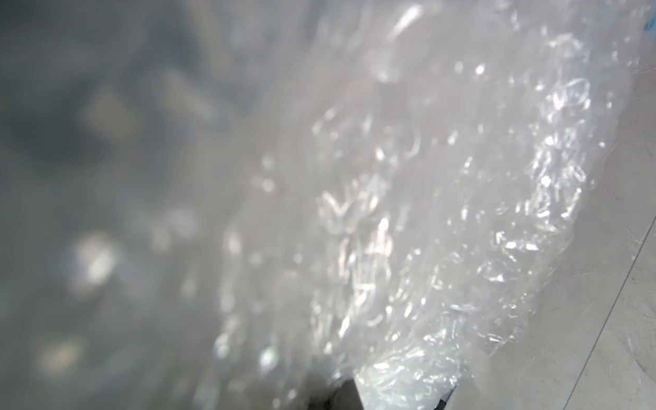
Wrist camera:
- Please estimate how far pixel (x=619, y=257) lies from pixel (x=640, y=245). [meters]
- Roughly 0.036 meters.
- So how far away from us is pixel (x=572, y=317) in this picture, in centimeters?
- Looks like 66.5 centimeters.
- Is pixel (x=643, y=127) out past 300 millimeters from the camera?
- yes
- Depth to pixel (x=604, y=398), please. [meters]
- Roughly 0.641 meters from the viewpoint.
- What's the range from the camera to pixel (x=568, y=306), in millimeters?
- Roughly 668 millimeters.
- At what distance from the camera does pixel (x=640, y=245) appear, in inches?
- That's 24.1 inches.
